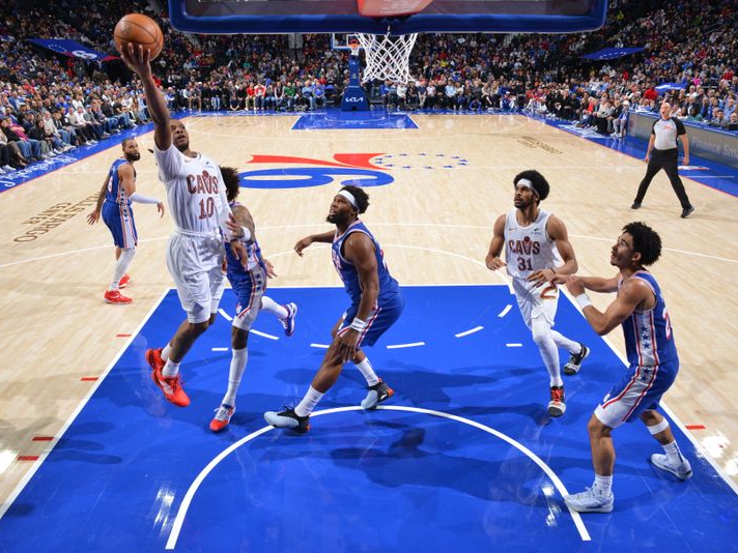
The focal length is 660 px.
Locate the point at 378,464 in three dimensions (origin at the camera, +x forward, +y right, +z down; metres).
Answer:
(4.10, 0.06, 1.17)

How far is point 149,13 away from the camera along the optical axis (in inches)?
1318

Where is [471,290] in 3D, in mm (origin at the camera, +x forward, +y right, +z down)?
(7070, 1096, 150)

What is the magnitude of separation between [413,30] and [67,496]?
3.87 m

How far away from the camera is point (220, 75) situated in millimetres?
29625

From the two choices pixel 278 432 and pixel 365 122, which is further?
pixel 365 122

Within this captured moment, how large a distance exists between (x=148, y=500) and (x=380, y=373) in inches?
82.4

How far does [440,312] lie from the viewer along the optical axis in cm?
648

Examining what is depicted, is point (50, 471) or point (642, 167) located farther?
point (642, 167)

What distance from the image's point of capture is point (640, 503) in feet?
12.2

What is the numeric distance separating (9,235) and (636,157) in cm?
1325

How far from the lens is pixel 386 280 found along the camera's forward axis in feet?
14.7

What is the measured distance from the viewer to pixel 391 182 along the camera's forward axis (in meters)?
12.6

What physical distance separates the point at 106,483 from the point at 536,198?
3.34 m

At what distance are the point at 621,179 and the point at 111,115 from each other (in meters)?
15.2

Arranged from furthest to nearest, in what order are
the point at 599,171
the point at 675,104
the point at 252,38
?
the point at 252,38 → the point at 675,104 → the point at 599,171

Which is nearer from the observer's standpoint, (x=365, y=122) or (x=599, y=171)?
(x=599, y=171)

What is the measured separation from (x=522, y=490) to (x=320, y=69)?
29.3 meters

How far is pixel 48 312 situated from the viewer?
6.56 m

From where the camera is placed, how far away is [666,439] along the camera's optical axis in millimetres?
3838

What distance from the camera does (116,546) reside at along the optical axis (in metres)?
3.42

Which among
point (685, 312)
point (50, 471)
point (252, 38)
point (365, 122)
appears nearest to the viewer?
point (50, 471)

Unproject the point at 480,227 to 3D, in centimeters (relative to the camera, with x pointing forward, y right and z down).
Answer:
(953, 161, -71)
